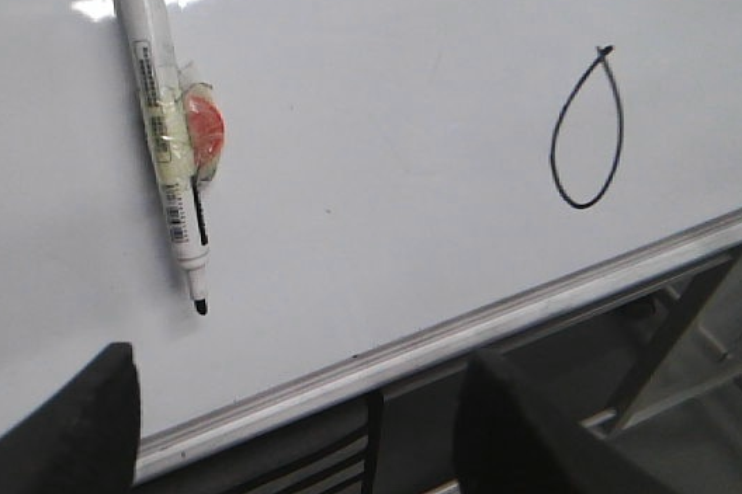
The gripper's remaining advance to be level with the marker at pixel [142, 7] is 15.0 centimeters.
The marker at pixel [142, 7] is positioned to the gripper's left.
